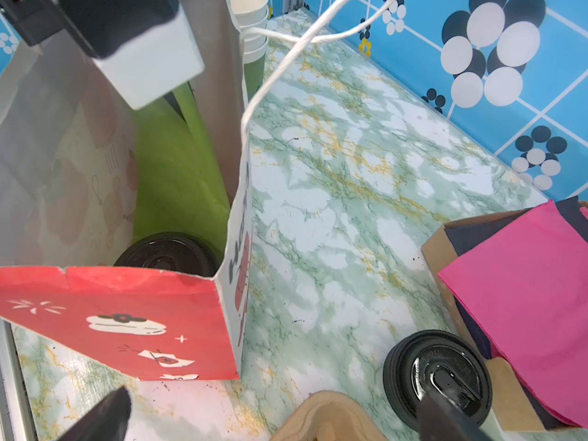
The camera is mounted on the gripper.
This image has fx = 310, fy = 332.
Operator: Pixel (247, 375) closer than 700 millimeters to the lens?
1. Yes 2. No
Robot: 1
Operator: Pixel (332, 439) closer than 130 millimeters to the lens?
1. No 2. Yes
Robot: 1
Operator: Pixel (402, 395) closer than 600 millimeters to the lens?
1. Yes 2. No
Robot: 1
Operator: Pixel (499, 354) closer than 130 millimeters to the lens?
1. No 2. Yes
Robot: 1
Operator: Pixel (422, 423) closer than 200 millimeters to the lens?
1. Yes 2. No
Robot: 1
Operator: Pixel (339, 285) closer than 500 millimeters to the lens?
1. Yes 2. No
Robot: 1
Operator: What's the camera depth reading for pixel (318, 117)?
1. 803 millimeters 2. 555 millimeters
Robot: 2
